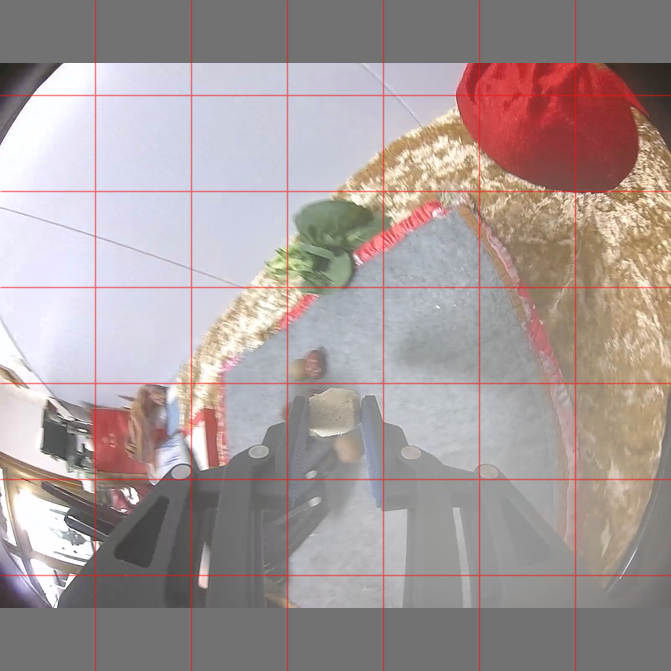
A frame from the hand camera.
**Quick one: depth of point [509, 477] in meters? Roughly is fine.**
About 0.11 m

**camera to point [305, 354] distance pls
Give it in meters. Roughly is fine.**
About 0.27 m

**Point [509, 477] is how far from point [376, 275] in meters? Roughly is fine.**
About 0.18 m

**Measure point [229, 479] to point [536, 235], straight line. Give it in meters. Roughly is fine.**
About 0.21 m

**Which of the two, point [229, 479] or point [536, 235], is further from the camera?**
Point [536, 235]

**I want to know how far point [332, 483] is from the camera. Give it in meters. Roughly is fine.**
About 0.21 m

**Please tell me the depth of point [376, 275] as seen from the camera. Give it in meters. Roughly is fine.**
About 0.21 m

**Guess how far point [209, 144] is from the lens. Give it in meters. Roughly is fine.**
About 0.20 m

